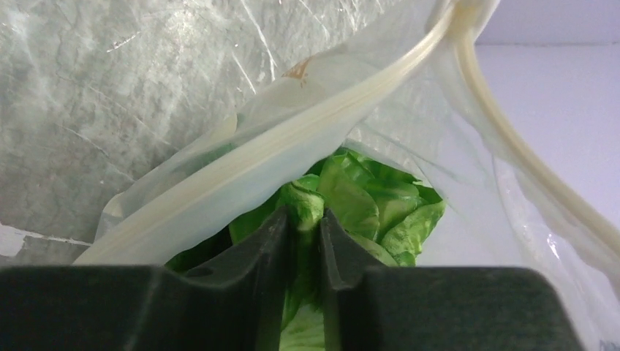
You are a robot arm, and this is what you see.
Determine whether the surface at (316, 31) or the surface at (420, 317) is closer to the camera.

the surface at (420, 317)

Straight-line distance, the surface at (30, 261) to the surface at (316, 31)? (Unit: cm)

25.3 cm

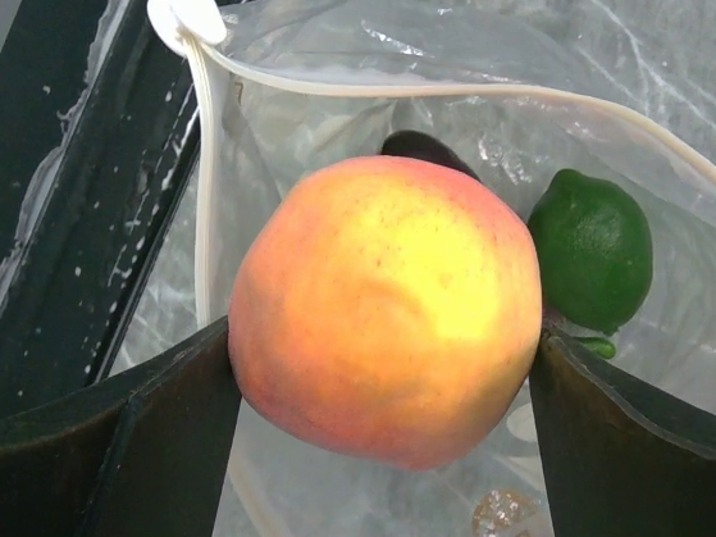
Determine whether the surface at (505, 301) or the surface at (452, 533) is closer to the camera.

the surface at (505, 301)

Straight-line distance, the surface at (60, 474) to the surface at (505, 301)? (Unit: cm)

8.2 cm

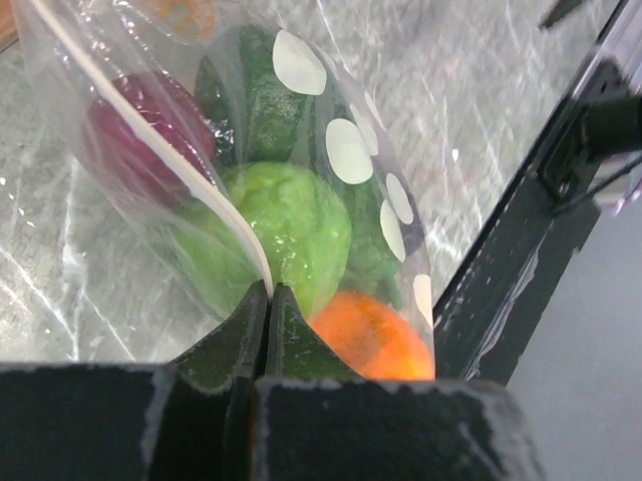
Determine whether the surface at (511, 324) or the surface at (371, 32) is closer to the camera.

the surface at (371, 32)

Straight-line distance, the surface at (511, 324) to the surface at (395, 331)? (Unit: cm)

32.3 cm

